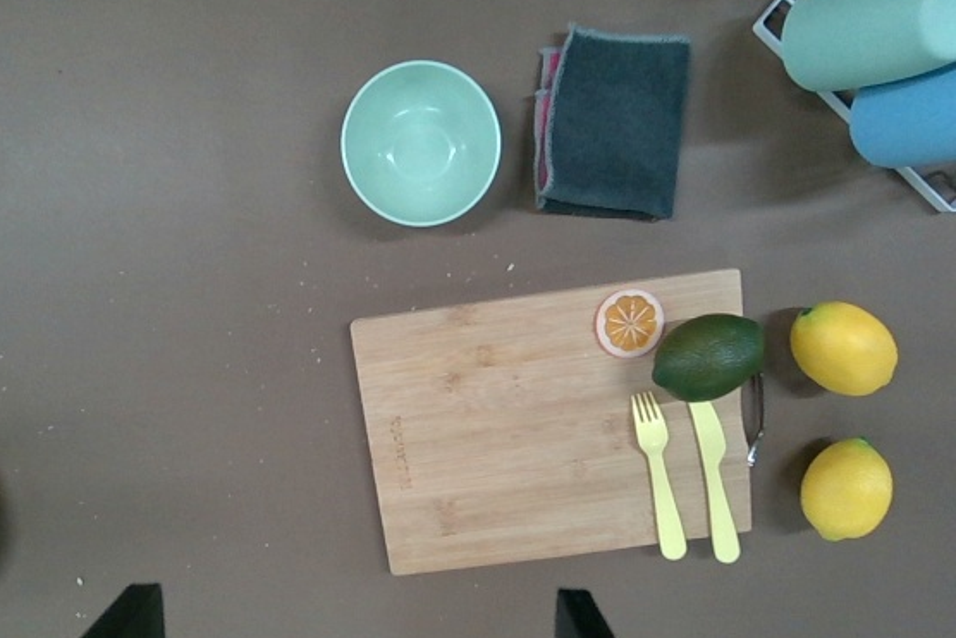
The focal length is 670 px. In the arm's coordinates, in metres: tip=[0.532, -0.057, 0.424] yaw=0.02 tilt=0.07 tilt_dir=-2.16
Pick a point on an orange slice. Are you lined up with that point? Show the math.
Orange slice: at (630, 317)
Where the gripper would land: (411, 349)
Gap right in the image ~ 0.183 m
Gap up in the image ~ 0.026 m
Image right, in the arm's axes = (cos(yaw), sin(yaw)) = (cos(0.02), sin(0.02)) = (1.000, 0.020)
Image up, in the arm's axes = (-sin(yaw), cos(yaw)) = (-0.020, 1.000)
Move = gap right * image right + gap up * image up = 0.183 * (1.000, 0.020) + 0.026 * (-0.020, 1.000) = (0.182, 0.030) m
Goal = tip + move = (0.532, -0.057) + (0.182, 0.030) = (0.714, -0.027) m
Length of the move = sqrt(0.182**2 + 0.030**2) = 0.184 m
Lined up (within 0.02 m)? 0.184 >= 0.02, so no
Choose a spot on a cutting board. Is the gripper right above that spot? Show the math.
Cutting board: at (506, 458)
Where the gripper would land: (411, 349)
Gap right in the image ~ 0.082 m
Gap up in the image ~ -0.098 m
Image right, in the arm's axes = (cos(yaw), sin(yaw)) = (cos(0.02), sin(0.02)) = (1.000, 0.020)
Image up, in the arm's axes = (-sin(yaw), cos(yaw)) = (-0.020, 1.000)
Move = gap right * image right + gap up * image up = 0.082 * (1.000, 0.020) + (-0.098) * (-0.020, 1.000) = (0.084, -0.096) m
Goal = tip + move = (0.532, -0.057) + (0.084, -0.096) = (0.616, -0.153) m
Length of the move = sqrt(0.084**2 + (-0.096)**2) = 0.128 m
Lined up (within 0.02 m)? 0.128 >= 0.02, so no
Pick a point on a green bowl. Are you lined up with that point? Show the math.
Green bowl: at (423, 131)
Where the gripper would land: (411, 349)
Gap right in the image ~ 0.013 m
Gap up in the image ~ 0.178 m
Image right, in the arm's axes = (cos(yaw), sin(yaw)) = (cos(0.02), sin(0.02)) = (1.000, 0.020)
Image up, in the arm's axes = (-sin(yaw), cos(yaw)) = (-0.020, 1.000)
Move = gap right * image right + gap up * image up = 0.013 * (1.000, 0.020) + 0.178 * (-0.020, 1.000) = (0.009, 0.178) m
Goal = tip + move = (0.532, -0.057) + (0.009, 0.178) = (0.541, 0.121) m
Length of the move = sqrt(0.009**2 + 0.178**2) = 0.178 m
Lined up (within 0.02 m)? 0.178 >= 0.02, so no
